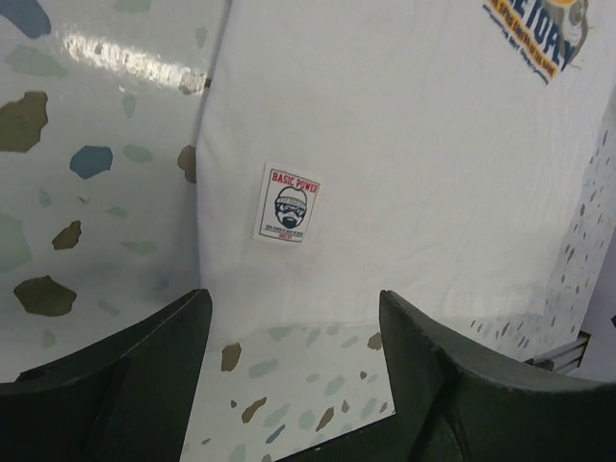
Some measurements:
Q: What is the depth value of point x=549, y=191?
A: 43.3 cm
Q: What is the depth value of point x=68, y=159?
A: 14.2 cm
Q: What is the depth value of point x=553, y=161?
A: 42.0 cm
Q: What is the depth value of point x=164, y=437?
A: 10.1 cm
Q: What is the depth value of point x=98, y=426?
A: 7.0 cm
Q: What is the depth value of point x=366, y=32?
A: 21.2 cm
